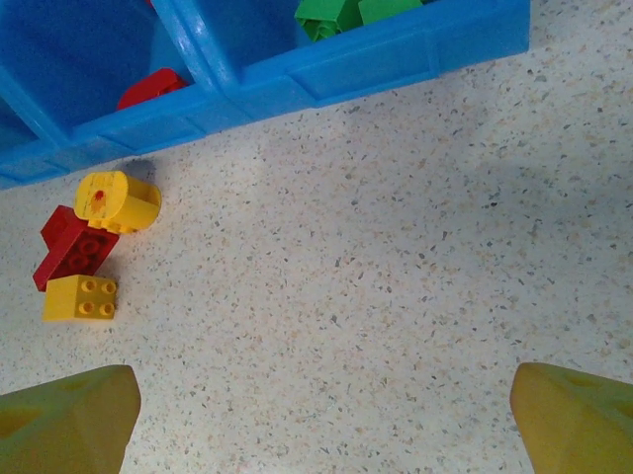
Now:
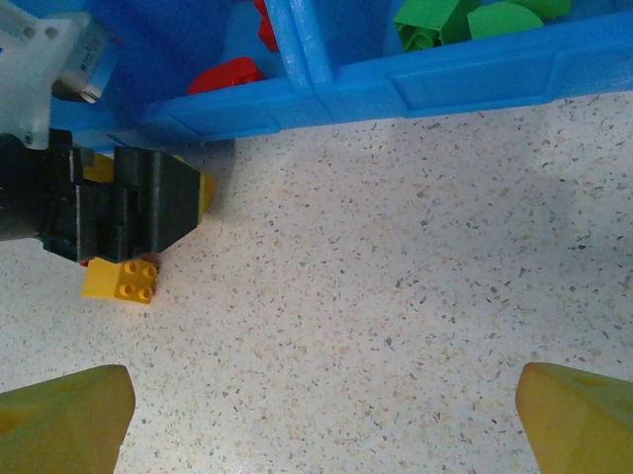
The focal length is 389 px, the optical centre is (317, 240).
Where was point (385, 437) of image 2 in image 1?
[340, 409]
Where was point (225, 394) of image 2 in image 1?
[192, 393]
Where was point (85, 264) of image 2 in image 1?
[43, 289]
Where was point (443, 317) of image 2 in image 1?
[380, 288]
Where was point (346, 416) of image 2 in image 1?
[304, 395]
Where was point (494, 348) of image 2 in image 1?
[427, 309]
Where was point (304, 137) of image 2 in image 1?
[238, 137]
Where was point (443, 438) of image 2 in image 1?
[391, 401]
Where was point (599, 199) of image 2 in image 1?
[504, 158]
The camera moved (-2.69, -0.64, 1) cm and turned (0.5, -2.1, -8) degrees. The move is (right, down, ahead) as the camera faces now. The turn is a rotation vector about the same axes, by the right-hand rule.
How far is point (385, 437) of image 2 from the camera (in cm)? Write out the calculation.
In image 1: (340, 409)
Lens distortion: small
With the camera's turn undone = (340, 409) rotated by (-0.5, 2.1, 8) degrees = (330, 416)
Disparity in x = 330 - 385 = -55 px
Pixels from centre = 330 - 317 = 13 px
Depth = (focal length * move right - pixels from centre * move ahead) / disparity = (389 * (-2.69) - 13 * 1) / (-55) = (-1046.41 - 13) / (-55) = -1059.41 / (-55) = 19.3 cm
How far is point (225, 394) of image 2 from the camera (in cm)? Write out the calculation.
In image 1: (192, 393)
Lens distortion: small
With the camera's turn undone = (192, 393) rotated by (-0.5, 2.1, 8) degrees = (187, 377)
Disparity in x = 187 - 225 = -38 px
Pixels from centre = 187 - 317 = -130 px
Depth = (focal length * move right - pixels from centre * move ahead) / disparity = (389 * (-2.69) - (-130) * 1) / (-38) = (-1046.41 - (-130)) / (-38) = -916.41 / (-38) = 24.1 cm
